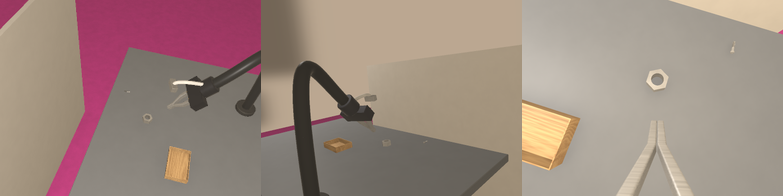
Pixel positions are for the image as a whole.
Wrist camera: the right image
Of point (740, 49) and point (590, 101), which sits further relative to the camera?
point (740, 49)

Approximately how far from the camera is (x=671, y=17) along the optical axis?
0.258 m

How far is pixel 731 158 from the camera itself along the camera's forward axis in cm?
21.4

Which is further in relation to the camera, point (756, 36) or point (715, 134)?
point (756, 36)

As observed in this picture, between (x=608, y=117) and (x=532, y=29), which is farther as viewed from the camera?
(x=532, y=29)

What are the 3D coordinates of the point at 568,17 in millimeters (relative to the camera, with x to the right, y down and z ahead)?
(-191, -184, 253)

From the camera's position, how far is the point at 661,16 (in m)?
0.258

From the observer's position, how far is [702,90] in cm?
23.3

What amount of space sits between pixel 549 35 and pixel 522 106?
159mm

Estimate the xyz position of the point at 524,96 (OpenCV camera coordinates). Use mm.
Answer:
(-258, -3, 224)

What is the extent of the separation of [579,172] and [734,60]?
1.268 feet

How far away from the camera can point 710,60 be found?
0.800ft

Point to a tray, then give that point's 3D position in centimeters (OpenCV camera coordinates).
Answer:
(545,135), at (-20.2, 7.1, 21.1)

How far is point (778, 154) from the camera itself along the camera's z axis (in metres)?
0.217

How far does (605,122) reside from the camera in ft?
0.720

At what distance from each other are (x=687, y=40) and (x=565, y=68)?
27.0 centimetres

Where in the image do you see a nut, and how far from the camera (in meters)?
(658, 74), 0.223 meters

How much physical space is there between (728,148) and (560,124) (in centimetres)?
33.0

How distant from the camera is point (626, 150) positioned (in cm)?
21.2

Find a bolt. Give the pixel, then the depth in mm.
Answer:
(733,48), 243 mm
